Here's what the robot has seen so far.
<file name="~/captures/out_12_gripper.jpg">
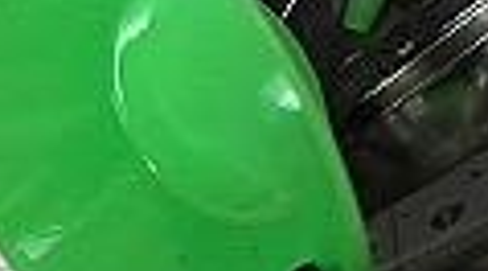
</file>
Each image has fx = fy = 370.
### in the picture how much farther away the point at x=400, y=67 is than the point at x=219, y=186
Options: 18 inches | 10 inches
18 inches

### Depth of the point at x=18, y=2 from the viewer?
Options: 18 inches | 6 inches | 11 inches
6 inches

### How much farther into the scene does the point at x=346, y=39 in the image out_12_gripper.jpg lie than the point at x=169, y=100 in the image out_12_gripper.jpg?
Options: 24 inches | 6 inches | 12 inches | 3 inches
24 inches

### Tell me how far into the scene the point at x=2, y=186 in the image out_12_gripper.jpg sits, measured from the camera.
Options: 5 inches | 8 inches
8 inches

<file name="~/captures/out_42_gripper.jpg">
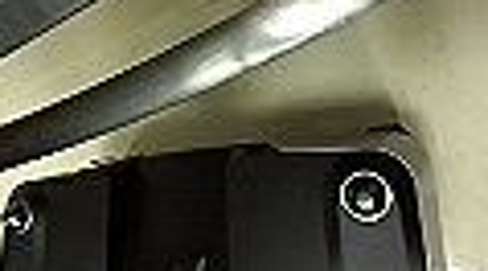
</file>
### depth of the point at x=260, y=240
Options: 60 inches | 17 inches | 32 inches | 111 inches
17 inches

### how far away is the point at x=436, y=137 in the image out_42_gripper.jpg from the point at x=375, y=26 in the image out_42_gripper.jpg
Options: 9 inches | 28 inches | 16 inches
9 inches

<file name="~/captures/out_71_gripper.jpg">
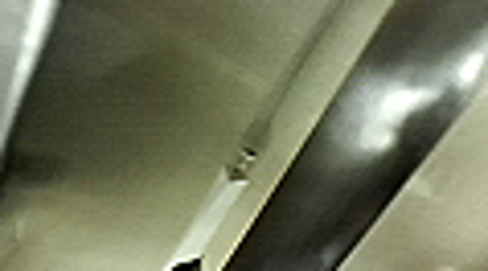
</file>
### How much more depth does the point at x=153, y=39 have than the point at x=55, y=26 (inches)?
2 inches

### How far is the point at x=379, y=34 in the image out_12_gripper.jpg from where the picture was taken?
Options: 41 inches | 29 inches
29 inches

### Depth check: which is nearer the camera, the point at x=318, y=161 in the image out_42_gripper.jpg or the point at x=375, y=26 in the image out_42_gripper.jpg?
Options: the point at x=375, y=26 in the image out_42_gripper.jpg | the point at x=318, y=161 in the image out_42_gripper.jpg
the point at x=318, y=161 in the image out_42_gripper.jpg

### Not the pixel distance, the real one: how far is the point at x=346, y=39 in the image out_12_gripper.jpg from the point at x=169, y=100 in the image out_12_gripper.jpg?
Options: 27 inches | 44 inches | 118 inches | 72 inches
27 inches

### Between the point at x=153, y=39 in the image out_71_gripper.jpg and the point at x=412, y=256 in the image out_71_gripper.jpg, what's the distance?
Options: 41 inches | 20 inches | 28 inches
28 inches

